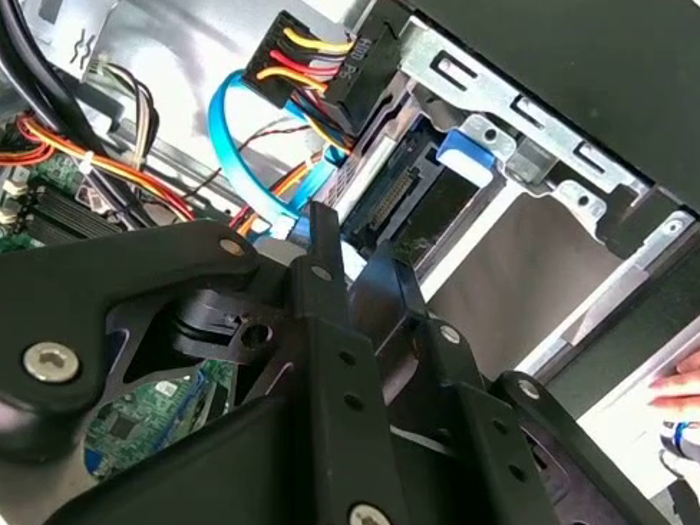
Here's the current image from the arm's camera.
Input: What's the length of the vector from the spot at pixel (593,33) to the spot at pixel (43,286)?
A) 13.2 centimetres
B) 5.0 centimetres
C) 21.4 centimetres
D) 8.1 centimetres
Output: A
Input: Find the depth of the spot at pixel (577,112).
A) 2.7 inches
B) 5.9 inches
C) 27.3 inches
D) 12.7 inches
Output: B
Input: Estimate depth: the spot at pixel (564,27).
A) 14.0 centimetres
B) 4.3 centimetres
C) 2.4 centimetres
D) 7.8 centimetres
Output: A
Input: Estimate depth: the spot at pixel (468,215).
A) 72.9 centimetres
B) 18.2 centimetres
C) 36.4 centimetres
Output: B
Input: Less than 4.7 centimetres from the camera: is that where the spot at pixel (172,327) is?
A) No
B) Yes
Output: A
